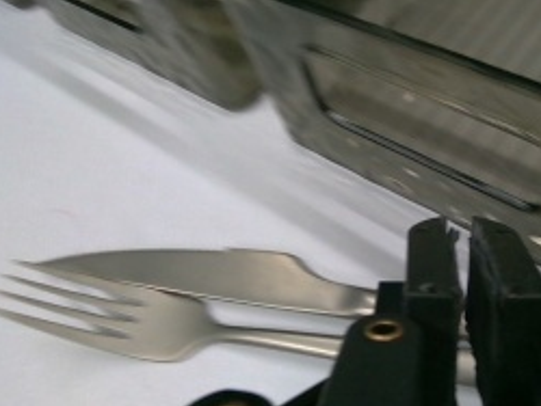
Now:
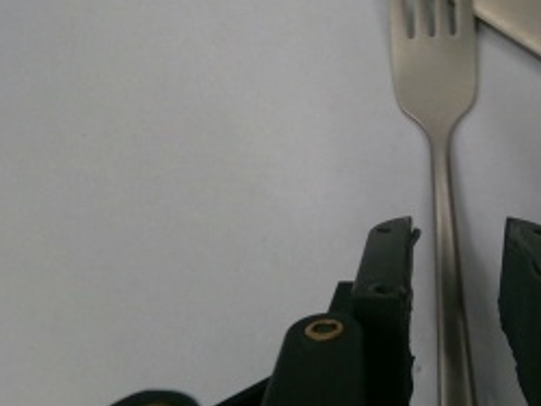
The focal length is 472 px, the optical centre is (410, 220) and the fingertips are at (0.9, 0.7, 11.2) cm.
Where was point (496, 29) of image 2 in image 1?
[190, 293]
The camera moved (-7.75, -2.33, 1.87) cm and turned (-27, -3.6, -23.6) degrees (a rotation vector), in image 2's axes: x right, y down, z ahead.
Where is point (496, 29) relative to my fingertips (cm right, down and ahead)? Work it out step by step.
In image 1: (190, 293)
Lens distortion: small
With the camera's turn undone = (190, 293) rotated by (27, 3.6, 23.6) degrees = (244, -24)
Disparity in x = 244 - 496 = -252 px
Pixels from centre = 244 - 410 = -166 px
Depth = (focal length * move right - pixels from centre * move ahead) / disparity = (472 * (-7.75) - (-166) * 1.87) / (-252) = (-3658 - (-310.42)) / (-252) = -3347.58 / (-252) = 13.3 cm
Right of the camera = (x - centre x) * depth / focal length = (496 - 410) * 13.3 / 472 = 2.4 cm
Down from the camera = (y - centre y) * depth / focal length = (29 - 220) * 13.3 / 472 = -5.4 cm
From the fingertips = (right, down, depth) - fingertips = (2.4, -5.4, 13.3) - (0.9, 0.7, 11.2) = (1.5, -6.1, 2.1) cm
Between the fingers? no
